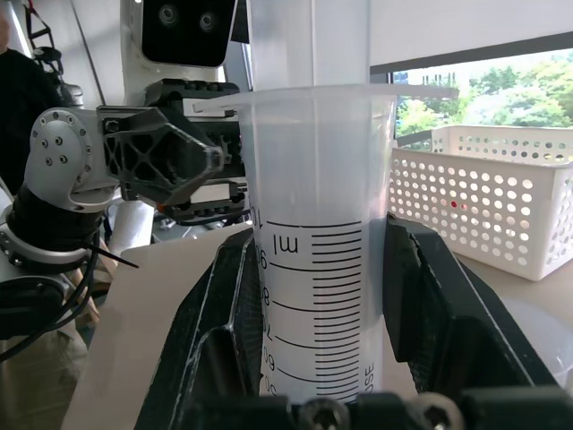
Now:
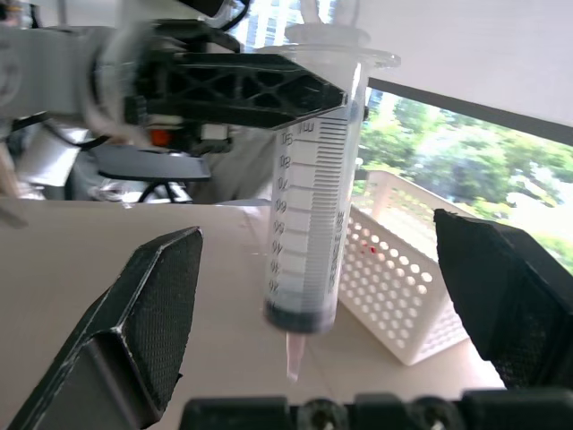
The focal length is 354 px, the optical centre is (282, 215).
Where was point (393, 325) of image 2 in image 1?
[508, 246]
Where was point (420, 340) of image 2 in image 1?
[541, 252]
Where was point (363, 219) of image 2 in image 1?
[443, 158]
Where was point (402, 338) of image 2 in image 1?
[521, 254]
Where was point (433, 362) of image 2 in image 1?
[564, 270]
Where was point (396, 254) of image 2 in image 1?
[488, 178]
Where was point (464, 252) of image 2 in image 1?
on the gripper
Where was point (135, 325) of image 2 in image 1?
on the gripper
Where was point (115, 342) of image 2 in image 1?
on the gripper
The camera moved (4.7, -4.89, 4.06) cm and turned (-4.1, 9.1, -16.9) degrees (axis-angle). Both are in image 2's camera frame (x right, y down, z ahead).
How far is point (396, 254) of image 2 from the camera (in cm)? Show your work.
In image 1: (488, 178)
Lens distortion: small
Corrected for the turn = (488, 178) rotated by (4.1, -9.1, 16.9) degrees = (425, 206)
Parallax in y = 206 - 254 = -48 px
Pixels from centre = 206 - 215 = -9 px
Depth = (focal length · move down - pixels from centre · move ahead) / parallax = (354 · (-4.89) - (-9) · 4.06) / (-48) = (-1731.06 - (-36.54)) / (-48) = -1694.52 / (-48) = 35.3 cm
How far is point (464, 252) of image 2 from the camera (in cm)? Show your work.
In image 1: it moves with the camera, so can't triangulate
Estimated depth ≈ 8.6 cm
